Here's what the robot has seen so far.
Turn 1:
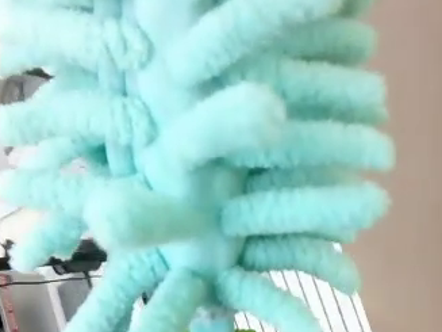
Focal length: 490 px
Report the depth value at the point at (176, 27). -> 84 millimeters.
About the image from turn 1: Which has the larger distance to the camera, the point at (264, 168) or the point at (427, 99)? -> The point at (427, 99).
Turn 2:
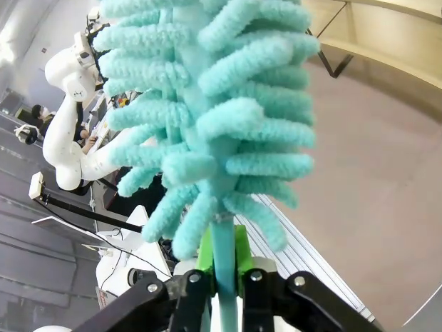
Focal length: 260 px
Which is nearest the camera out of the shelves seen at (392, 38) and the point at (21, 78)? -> The shelves seen at (392, 38).
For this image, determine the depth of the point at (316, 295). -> 84 millimeters.
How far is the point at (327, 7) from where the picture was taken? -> 651 millimeters.
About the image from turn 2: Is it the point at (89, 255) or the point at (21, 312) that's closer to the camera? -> The point at (21, 312).
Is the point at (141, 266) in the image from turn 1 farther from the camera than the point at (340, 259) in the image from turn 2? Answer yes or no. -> No.
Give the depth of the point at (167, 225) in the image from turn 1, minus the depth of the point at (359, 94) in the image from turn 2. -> -572 millimeters.
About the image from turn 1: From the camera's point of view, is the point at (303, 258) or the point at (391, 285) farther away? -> The point at (391, 285).
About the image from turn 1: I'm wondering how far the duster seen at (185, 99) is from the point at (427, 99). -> 634 millimeters.
